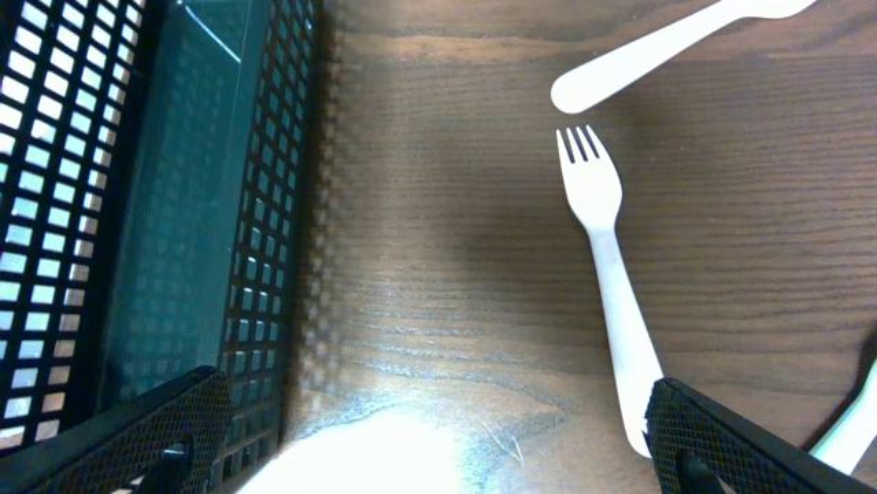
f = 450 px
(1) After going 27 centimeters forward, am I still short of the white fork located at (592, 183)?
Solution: no
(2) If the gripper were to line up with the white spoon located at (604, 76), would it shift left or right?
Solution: right
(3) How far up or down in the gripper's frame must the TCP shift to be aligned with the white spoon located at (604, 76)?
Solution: 5.5 centimeters up
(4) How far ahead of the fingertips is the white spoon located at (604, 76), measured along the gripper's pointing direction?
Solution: 17.6 centimeters
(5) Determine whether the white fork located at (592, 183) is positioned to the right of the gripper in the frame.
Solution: yes
